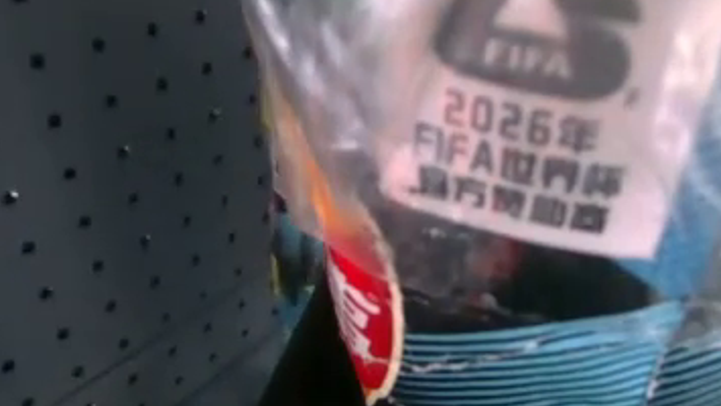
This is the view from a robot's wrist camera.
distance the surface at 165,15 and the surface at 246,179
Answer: Around 10 cm.
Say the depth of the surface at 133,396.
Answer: Around 36 cm.
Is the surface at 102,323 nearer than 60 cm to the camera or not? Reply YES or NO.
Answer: YES.
